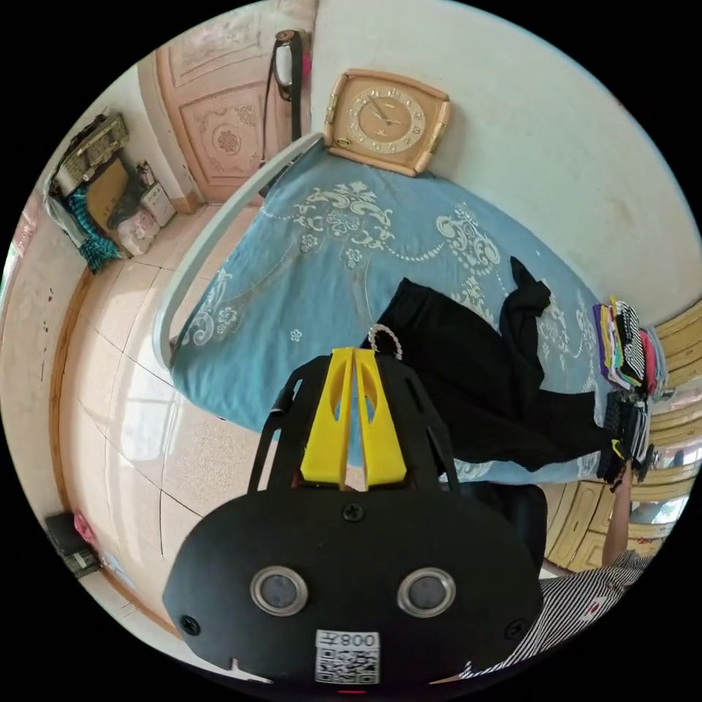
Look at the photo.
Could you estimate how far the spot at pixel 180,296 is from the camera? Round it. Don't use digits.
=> twenty-eight centimetres
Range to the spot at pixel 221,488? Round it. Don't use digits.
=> seventy-nine centimetres
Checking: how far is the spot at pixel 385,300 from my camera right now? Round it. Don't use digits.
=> forty-four centimetres
